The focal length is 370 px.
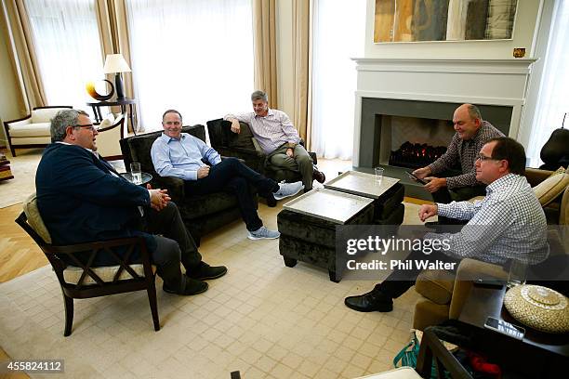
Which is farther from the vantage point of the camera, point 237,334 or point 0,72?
point 0,72

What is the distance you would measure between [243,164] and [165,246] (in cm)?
117

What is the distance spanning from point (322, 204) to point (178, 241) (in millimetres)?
990

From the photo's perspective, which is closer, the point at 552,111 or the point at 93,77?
the point at 552,111

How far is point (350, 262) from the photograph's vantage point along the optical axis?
8.42ft

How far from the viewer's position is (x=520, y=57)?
3152 mm

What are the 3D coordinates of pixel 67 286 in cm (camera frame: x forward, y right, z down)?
(193, -112, 50)

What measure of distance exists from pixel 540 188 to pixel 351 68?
2.96 m

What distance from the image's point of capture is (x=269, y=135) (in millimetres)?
3889

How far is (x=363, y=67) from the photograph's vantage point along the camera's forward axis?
397cm

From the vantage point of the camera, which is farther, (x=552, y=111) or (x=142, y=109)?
(x=142, y=109)

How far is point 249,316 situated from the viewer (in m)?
2.12

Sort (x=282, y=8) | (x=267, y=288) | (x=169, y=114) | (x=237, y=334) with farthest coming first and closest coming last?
(x=282, y=8), (x=169, y=114), (x=267, y=288), (x=237, y=334)

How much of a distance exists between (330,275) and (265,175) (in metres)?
1.51

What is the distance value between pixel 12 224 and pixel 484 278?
148 inches

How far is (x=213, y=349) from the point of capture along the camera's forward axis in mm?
1885

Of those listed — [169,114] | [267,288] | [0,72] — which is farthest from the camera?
[0,72]

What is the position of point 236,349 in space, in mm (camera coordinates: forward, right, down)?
(1883, -241, 808)

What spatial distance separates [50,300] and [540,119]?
4.27 metres

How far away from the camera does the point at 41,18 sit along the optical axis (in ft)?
20.7

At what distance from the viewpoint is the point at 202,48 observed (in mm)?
5867

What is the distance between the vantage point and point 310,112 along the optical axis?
4984mm

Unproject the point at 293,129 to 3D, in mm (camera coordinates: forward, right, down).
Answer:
(3957, 94, -635)
